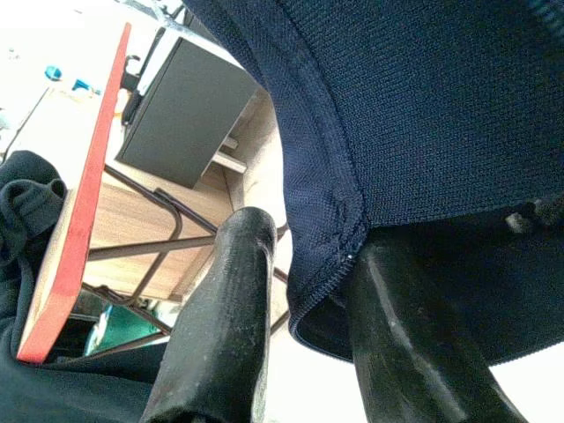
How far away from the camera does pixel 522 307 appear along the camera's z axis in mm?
101

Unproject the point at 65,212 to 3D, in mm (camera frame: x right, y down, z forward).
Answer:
(-255, -1, 415)

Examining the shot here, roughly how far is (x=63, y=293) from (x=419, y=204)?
322mm

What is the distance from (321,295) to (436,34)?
0.06 metres

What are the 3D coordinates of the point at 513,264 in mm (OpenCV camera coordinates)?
(68, 15, 103)

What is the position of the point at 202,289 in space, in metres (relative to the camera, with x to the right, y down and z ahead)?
(-0.015, 0.014, 0.065)

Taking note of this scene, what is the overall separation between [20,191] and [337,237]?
49.1 centimetres

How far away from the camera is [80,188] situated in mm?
386

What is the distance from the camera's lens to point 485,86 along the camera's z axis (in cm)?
6.4

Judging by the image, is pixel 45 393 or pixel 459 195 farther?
pixel 45 393

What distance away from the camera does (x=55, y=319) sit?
1.023ft

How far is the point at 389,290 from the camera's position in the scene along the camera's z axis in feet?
0.21

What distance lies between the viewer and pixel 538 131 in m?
0.06

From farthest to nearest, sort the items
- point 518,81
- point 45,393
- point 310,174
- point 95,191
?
point 95,191
point 45,393
point 310,174
point 518,81

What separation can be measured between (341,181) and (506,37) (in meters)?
0.04

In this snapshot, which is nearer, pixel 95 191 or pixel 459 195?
pixel 459 195

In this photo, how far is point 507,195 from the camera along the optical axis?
0.06 m

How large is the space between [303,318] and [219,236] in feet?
0.11

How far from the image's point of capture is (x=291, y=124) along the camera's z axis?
0.283 feet

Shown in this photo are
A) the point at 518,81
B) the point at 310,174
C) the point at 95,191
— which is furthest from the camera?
the point at 95,191

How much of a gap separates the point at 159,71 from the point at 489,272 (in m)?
1.20

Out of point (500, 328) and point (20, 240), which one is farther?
point (20, 240)

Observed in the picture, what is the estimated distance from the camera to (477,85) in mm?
64
